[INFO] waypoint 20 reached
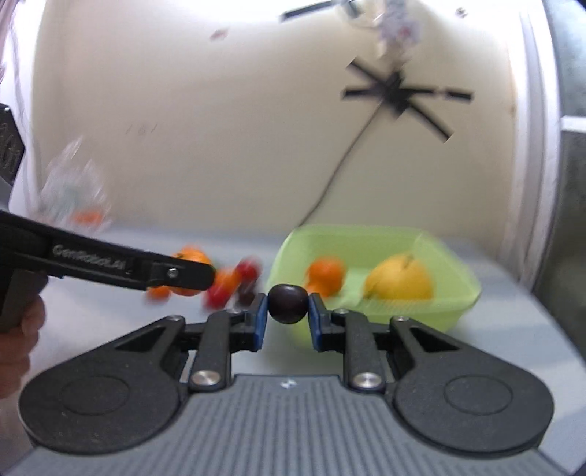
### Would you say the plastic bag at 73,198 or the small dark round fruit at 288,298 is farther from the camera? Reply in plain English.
I'd go with the plastic bag.

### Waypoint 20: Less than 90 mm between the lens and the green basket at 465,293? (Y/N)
N

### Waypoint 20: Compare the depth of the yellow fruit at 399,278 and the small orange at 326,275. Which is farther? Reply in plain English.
The small orange.

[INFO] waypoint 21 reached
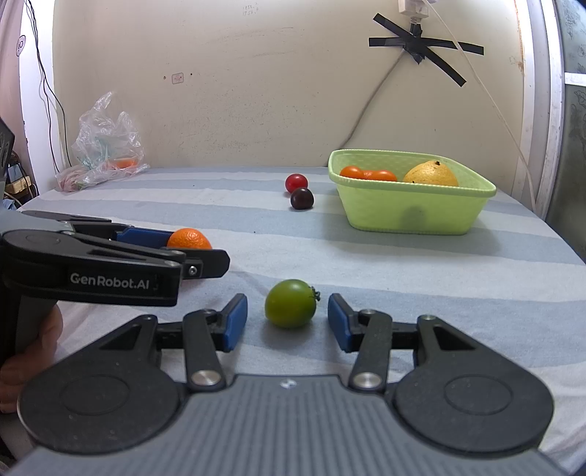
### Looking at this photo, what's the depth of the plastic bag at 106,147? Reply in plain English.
The depth is 554 mm.

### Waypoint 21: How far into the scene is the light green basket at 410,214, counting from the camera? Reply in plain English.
Looks like 225 mm.

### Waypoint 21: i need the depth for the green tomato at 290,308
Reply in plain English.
It's about 144 mm away.

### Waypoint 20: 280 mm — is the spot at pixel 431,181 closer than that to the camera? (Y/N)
N

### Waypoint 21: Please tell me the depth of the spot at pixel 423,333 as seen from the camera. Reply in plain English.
It's roughly 74 mm from the lens.

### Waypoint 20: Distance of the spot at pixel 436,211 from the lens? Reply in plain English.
It's about 434 mm away.

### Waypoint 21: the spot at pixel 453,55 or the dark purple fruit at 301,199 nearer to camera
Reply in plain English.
I'd say the dark purple fruit at 301,199.

